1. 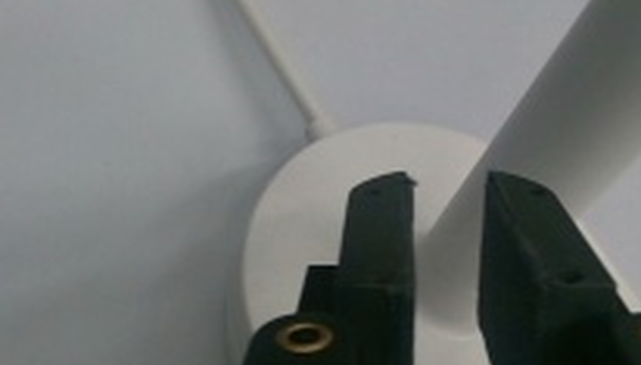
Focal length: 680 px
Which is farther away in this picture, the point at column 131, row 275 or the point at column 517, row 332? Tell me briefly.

The point at column 131, row 275.

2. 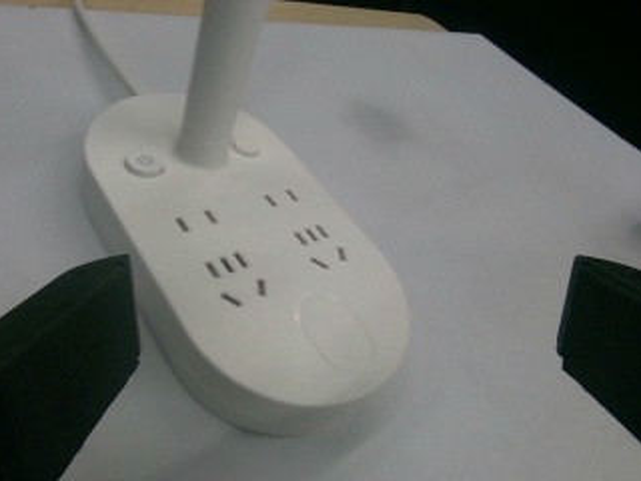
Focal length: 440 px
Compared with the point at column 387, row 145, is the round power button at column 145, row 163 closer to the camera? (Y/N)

Y

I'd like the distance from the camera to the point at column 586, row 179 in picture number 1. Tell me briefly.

Somewhere near 10.0 cm.

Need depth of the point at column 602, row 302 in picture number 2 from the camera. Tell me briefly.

It's 7.9 cm away.

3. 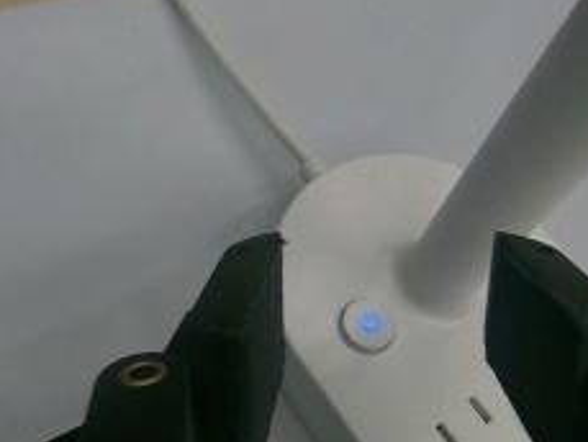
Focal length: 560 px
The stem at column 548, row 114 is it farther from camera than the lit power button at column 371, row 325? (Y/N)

N

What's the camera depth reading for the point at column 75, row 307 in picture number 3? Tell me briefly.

I'd estimate 17.7 cm.

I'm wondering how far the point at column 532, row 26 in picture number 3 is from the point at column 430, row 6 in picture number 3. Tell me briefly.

Straight line: 6.1 cm.

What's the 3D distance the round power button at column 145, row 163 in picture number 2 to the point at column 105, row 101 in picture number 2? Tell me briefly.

Just about 9.6 cm.

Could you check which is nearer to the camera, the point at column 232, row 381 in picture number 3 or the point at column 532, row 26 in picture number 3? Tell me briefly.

The point at column 232, row 381 in picture number 3.

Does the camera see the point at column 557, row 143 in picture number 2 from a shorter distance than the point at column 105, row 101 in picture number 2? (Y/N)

N

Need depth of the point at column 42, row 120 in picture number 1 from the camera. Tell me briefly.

It's about 19.8 cm away.

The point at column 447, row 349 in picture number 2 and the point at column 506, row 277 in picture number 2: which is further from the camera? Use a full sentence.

The more distant is the point at column 506, row 277 in picture number 2.

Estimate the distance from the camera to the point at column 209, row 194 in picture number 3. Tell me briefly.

That's 20.7 cm.

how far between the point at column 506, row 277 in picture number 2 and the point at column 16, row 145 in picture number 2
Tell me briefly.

Just about 28.4 cm.

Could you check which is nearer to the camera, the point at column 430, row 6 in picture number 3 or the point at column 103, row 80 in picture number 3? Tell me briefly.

Closer: the point at column 103, row 80 in picture number 3

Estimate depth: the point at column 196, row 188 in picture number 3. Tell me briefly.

20.8 cm from the camera.

